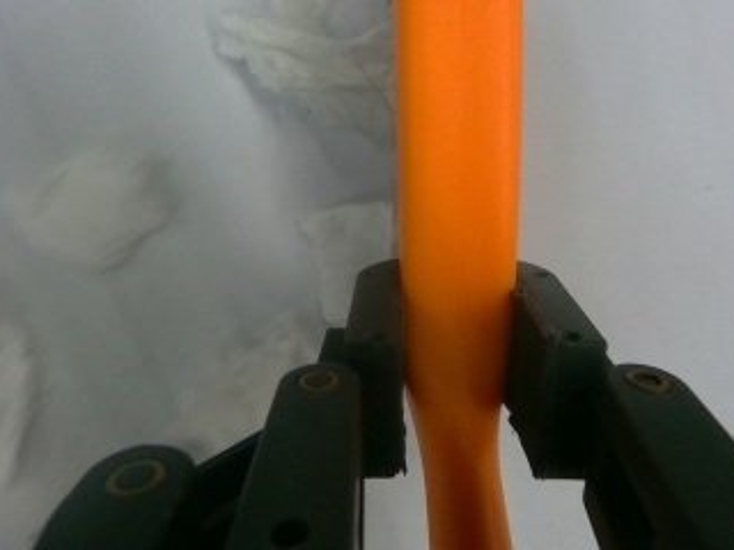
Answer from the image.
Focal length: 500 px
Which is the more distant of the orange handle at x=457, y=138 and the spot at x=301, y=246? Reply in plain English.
That's the spot at x=301, y=246.
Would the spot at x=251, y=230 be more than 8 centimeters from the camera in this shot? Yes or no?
yes
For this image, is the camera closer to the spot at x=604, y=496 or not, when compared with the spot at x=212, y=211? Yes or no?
yes
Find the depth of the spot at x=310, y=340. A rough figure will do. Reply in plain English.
Depth: 16 centimeters.
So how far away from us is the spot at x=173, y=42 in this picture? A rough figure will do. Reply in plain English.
15 centimeters from the camera.
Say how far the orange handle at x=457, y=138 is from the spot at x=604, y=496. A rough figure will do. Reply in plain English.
The distance is about 6 centimeters.
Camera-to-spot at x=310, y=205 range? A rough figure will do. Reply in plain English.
15 centimeters or so.
